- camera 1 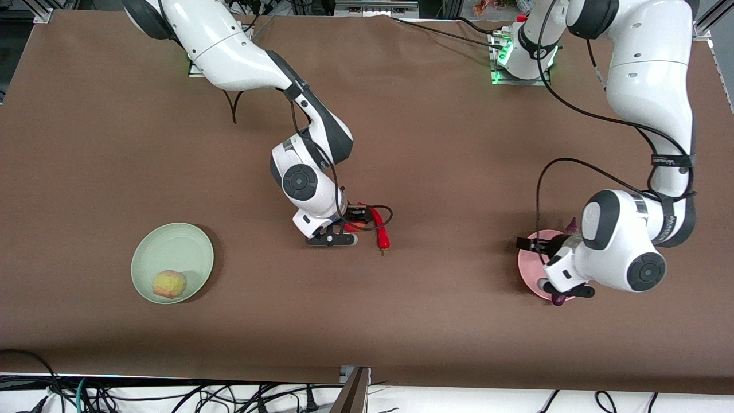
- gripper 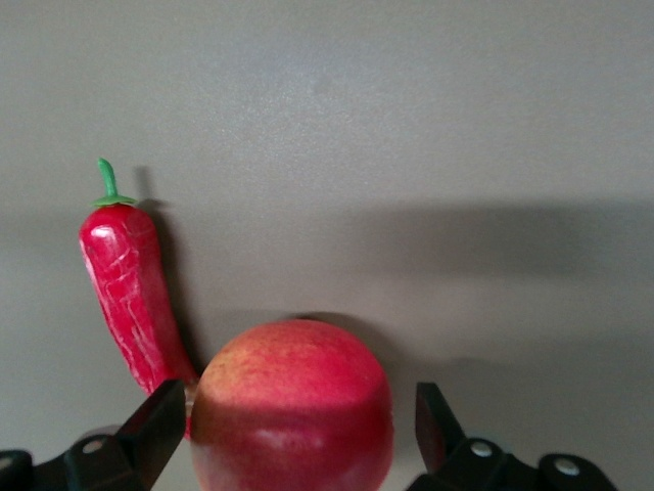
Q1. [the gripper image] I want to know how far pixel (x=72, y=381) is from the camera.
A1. approx. 22.9 cm

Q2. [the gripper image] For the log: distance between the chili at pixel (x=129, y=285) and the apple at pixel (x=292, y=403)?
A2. approx. 9.8 cm

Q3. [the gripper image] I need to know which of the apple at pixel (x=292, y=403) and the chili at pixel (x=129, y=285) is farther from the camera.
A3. the chili

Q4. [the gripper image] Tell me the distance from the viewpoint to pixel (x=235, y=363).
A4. approx. 13.9 cm

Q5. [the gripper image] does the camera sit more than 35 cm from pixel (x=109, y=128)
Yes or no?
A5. no

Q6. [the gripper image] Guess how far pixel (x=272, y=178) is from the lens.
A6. approx. 17.8 cm

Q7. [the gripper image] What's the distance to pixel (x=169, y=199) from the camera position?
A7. approx. 19.2 cm

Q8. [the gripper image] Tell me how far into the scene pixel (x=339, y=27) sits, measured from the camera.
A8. approx. 16.0 cm

